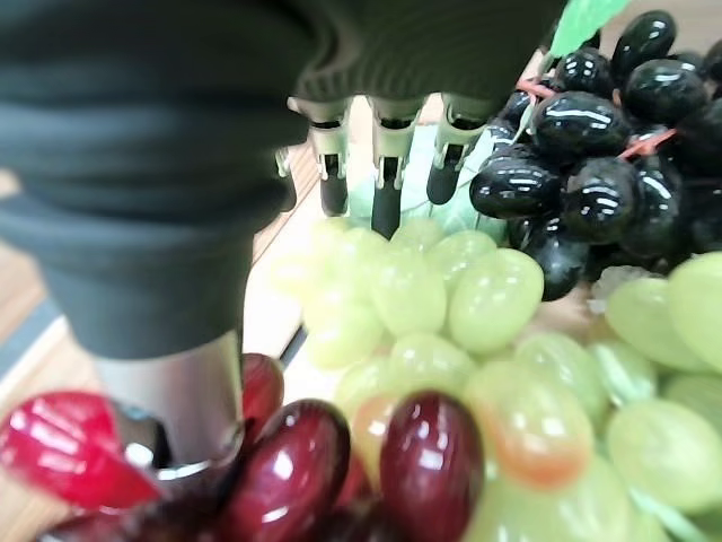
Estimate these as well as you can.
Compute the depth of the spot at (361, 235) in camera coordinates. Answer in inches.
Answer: About 5.3 inches
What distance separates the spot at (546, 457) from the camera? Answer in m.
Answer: About 0.071 meters
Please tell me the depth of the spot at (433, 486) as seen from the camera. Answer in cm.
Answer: About 6.8 centimeters
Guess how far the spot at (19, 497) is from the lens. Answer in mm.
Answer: About 130 millimeters
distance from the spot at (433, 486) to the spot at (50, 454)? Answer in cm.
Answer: About 7.3 centimeters
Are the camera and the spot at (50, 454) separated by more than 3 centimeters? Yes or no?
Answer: Yes
